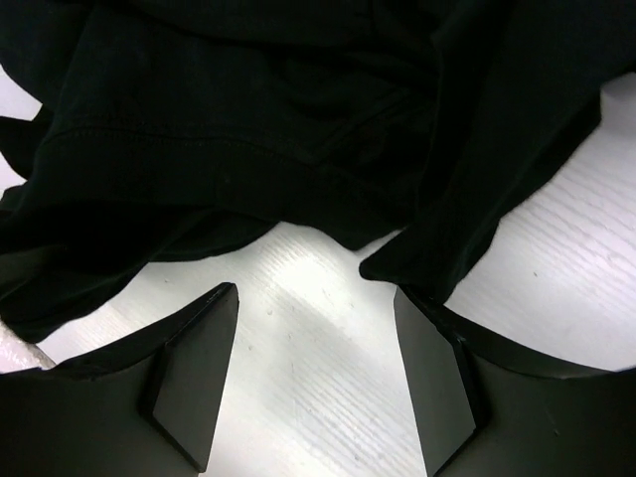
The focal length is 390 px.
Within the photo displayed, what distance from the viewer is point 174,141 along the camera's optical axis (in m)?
0.152

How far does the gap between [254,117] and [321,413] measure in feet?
0.520

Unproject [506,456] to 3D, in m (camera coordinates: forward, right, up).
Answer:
(0.065, 0.032, -0.037)

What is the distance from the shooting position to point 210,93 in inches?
6.31

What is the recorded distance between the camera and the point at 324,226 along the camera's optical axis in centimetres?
16.8

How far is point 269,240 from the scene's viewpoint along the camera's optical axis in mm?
204

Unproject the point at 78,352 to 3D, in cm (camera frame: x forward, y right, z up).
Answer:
(26.7, -16.3, -8.0)

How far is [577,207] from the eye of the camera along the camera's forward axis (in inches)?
6.19

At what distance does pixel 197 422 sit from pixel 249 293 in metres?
0.113

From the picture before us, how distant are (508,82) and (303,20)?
0.088m

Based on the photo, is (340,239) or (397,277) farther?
(340,239)

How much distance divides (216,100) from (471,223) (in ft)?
0.360

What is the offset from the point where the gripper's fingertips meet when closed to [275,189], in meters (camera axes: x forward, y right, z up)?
(0.007, -0.015, 0.040)

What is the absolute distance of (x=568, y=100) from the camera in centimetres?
9.4

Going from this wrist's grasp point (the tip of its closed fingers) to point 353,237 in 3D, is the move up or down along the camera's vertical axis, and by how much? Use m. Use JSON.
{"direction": "up", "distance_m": 0.021}

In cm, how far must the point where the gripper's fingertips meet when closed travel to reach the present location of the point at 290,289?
5.8

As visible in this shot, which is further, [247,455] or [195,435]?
[247,455]

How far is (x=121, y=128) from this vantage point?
14.6cm

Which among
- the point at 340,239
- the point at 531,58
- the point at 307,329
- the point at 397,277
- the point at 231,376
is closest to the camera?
the point at 531,58

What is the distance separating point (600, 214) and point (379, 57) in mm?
109

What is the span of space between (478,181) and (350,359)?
0.402ft

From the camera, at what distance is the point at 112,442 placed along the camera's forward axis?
0.063 meters

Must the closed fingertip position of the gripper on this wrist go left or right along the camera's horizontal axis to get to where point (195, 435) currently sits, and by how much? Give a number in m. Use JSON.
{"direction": "left", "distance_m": 0.031}

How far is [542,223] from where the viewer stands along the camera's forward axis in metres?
0.162

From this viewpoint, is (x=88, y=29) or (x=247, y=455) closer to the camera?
(x=88, y=29)

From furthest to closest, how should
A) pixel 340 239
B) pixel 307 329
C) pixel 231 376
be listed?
pixel 231 376
pixel 307 329
pixel 340 239

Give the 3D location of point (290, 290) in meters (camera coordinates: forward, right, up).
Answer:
(0.206, -0.013, -0.028)
